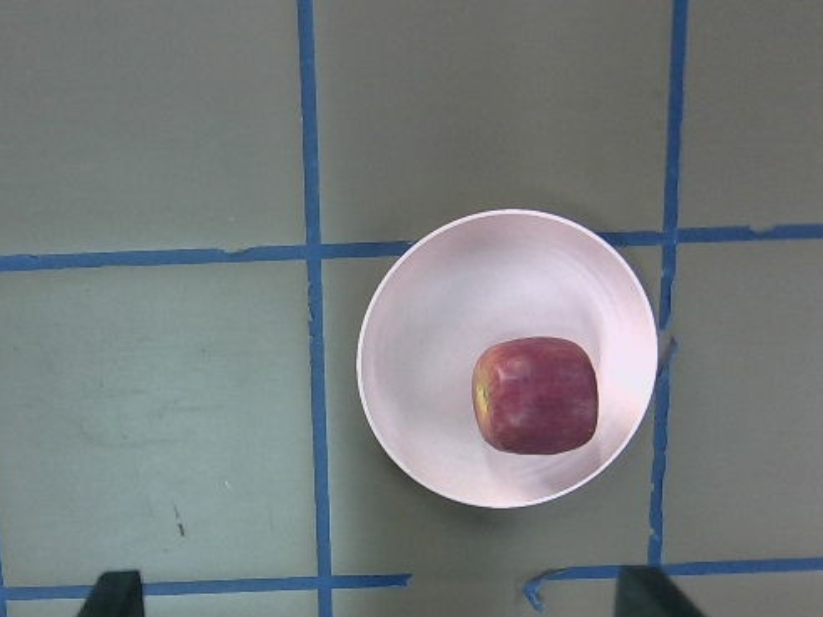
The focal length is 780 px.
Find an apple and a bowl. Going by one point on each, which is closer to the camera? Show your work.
Apple: at (532, 383), depth ≈ 46.2 cm
Bowl: at (506, 275), depth ≈ 52.1 cm
Compare the depths: 46.2 < 52.1
Answer: apple
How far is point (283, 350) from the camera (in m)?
0.534
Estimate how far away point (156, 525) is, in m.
0.556
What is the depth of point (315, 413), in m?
0.542
